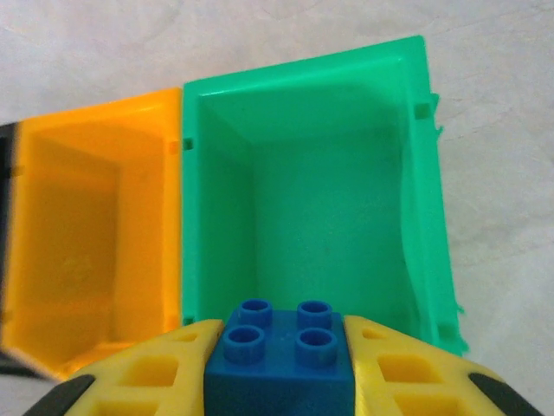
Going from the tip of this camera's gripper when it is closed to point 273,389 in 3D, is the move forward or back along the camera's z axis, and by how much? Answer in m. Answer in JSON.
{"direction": "back", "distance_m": 0.028}

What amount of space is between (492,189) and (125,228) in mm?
261

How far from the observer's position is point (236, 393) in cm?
6.6

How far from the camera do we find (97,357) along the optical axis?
0.758 feet

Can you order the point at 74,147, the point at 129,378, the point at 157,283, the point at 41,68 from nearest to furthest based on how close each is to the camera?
the point at 129,378 < the point at 74,147 < the point at 157,283 < the point at 41,68

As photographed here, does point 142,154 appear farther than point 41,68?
No

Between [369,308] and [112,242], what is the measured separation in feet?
0.657

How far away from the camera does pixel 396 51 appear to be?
147 millimetres

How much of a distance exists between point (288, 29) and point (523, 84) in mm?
158

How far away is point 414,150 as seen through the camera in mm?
141

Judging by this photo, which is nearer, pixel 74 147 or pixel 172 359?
pixel 172 359

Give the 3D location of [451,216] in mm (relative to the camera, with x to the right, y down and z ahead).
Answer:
(108, 4, 204)

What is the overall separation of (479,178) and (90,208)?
265 mm

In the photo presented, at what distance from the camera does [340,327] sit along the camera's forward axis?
0.084 m

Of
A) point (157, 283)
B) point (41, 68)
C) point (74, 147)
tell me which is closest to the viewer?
point (74, 147)

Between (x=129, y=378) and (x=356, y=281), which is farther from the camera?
(x=356, y=281)

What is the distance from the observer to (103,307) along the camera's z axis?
25.7 cm

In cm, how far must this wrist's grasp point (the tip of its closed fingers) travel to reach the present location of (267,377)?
2.8

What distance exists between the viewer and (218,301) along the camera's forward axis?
17.9 cm

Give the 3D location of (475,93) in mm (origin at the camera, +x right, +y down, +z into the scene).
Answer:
(125, -71, 207)

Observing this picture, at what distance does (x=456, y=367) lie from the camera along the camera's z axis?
0.063 metres

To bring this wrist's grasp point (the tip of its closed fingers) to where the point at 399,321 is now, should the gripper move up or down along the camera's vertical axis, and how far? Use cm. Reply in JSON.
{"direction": "down", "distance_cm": 3.2}

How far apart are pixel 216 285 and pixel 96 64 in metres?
0.257

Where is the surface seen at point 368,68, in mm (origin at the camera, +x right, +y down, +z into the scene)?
(43, -64, 153)

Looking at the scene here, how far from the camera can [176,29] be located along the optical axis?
28.7cm

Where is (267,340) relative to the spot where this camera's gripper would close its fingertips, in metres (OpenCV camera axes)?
(-0.003, -0.005, -0.015)

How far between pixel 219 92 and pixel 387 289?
0.150 m
